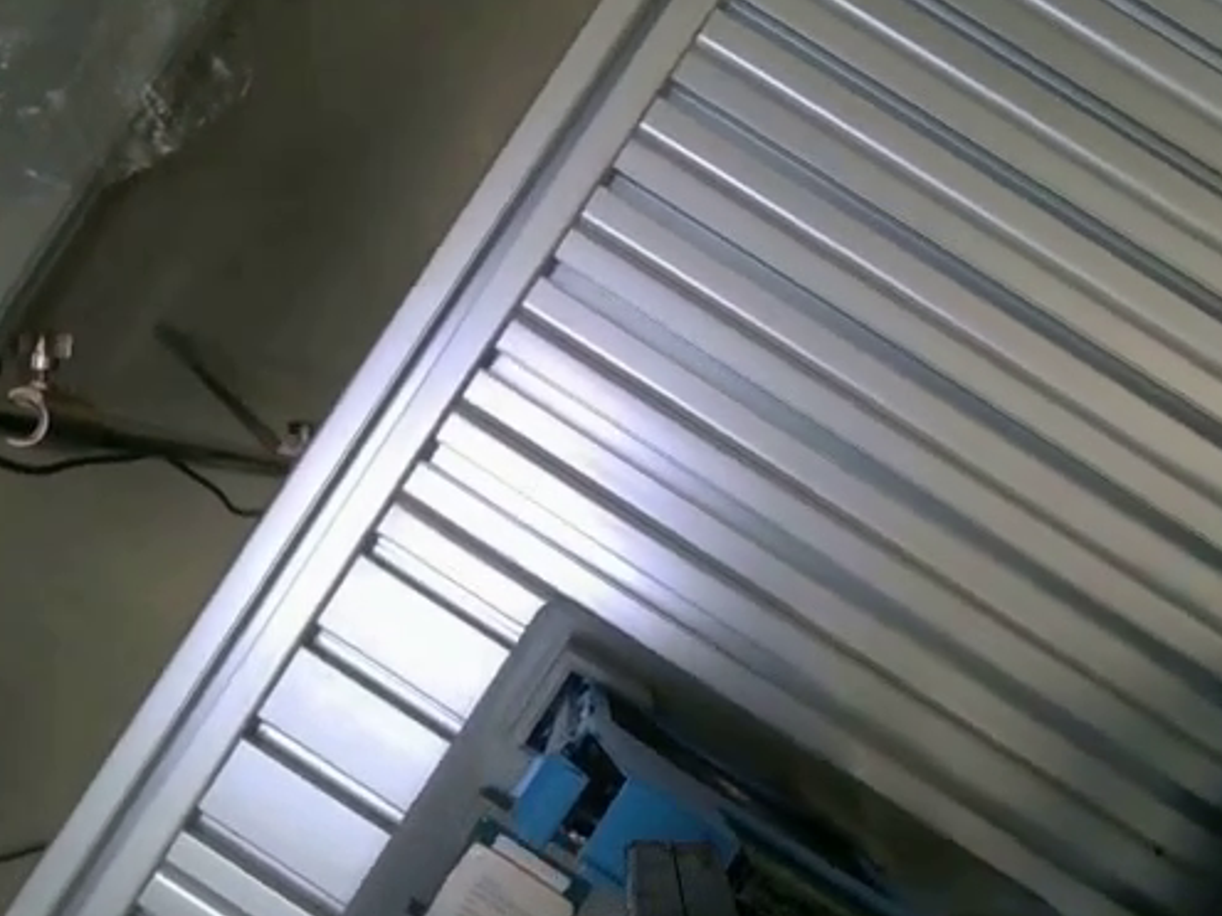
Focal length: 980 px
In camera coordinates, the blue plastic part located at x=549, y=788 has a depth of 19 cm.
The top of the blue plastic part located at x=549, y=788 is 16 cm above the tabletop.
